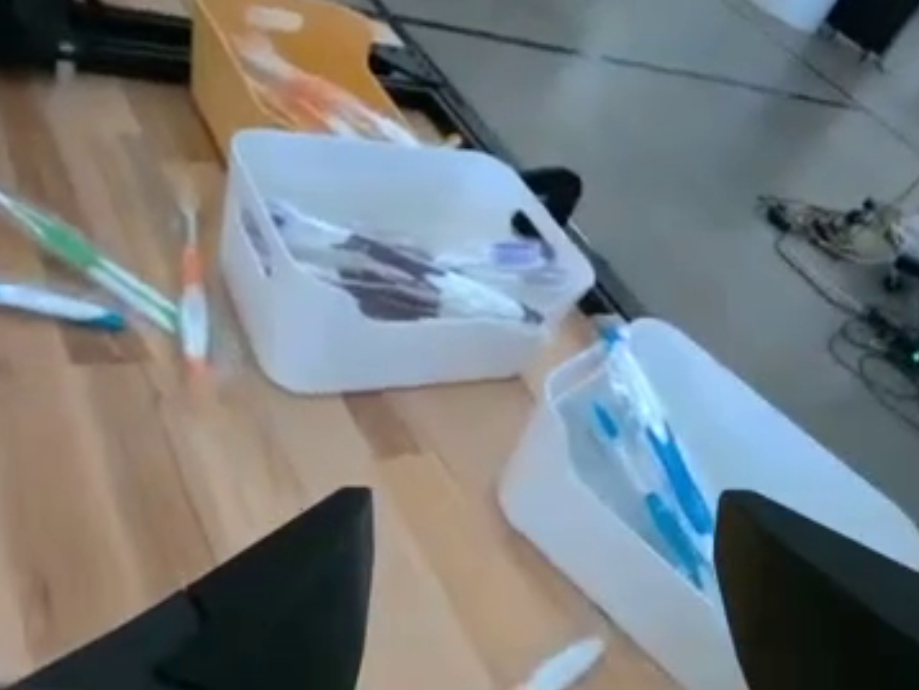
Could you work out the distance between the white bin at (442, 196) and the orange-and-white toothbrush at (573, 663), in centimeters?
31.0 cm
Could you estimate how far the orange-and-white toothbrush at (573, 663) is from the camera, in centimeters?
39.2 cm
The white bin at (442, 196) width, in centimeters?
20.7 cm
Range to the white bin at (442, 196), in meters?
0.555 m
